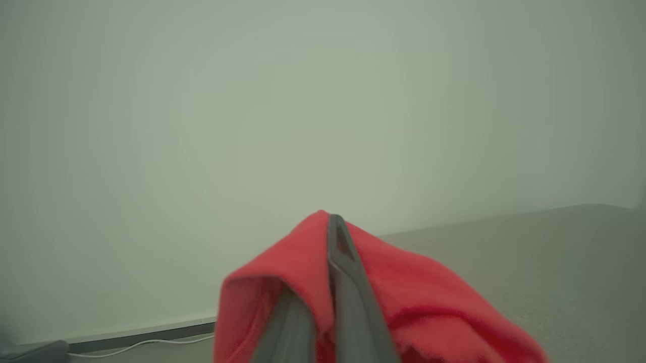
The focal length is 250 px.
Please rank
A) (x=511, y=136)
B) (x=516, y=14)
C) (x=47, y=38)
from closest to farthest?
(x=47, y=38) → (x=516, y=14) → (x=511, y=136)

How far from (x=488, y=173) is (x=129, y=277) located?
1232 millimetres

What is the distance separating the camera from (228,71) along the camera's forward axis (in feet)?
2.10

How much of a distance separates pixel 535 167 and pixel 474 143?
0.982ft

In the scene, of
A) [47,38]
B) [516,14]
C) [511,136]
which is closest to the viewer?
[47,38]

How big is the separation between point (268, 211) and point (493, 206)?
0.81m

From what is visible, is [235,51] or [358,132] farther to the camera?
[358,132]

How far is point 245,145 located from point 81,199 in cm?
48.0

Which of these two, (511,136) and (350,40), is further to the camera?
(511,136)

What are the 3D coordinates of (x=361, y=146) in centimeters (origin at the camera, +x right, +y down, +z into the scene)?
(12.3, -16.5, 75.0)

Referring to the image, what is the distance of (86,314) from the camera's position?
77.2 centimetres

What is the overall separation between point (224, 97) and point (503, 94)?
32.99 inches

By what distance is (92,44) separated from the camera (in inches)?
22.85

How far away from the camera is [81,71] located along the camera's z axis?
591 millimetres

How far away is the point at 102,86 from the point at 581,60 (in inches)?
56.14

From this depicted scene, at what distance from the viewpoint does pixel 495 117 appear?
0.78m

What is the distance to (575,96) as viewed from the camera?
0.80 metres

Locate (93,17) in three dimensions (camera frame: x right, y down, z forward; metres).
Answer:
(-0.549, -0.444, 0.565)

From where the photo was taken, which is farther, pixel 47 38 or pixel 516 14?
pixel 516 14

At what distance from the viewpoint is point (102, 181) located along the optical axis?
670mm

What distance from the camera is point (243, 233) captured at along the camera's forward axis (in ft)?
2.57

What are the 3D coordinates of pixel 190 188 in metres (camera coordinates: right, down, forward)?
(-0.378, -0.036, 0.715)

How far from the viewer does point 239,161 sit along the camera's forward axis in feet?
2.34
